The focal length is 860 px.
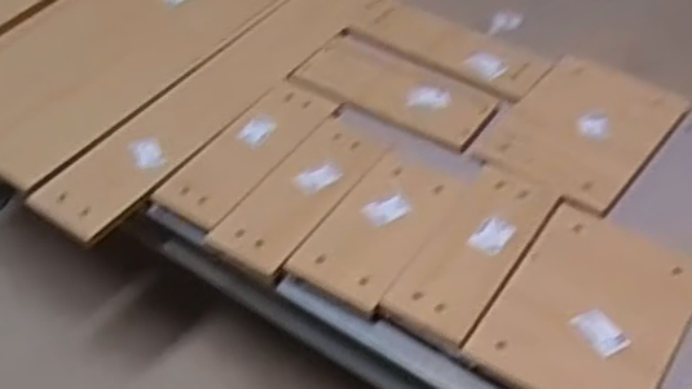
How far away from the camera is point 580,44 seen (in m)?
2.15

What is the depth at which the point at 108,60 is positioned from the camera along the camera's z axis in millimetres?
1554

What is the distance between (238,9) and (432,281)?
2.518 ft

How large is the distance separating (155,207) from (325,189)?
245 millimetres

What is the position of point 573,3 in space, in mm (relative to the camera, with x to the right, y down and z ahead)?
(521, -444, 2135)

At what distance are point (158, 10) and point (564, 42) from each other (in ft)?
3.37

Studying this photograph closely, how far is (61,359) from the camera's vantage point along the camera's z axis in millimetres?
1450

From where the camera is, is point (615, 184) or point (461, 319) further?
point (615, 184)

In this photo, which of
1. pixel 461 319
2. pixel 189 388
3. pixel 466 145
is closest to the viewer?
pixel 461 319

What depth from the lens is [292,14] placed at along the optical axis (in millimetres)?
1519

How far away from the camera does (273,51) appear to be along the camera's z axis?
144.2 centimetres

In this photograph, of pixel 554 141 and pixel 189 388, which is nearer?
pixel 554 141

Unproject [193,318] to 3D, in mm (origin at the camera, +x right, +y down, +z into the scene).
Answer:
(-276, 225, 1527)

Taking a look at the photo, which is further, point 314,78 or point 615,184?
point 314,78

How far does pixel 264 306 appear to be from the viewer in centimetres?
122.6

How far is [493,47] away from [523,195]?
0.34 meters

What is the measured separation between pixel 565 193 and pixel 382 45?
423 millimetres

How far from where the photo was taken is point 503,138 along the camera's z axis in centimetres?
133.9

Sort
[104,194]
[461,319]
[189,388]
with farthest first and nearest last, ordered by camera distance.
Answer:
[189,388] → [104,194] → [461,319]

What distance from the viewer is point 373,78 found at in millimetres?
1436

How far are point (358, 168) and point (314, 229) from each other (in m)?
0.13

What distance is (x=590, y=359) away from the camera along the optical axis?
1057mm

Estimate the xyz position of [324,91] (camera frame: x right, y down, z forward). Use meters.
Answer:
(-0.038, -0.165, 1.396)
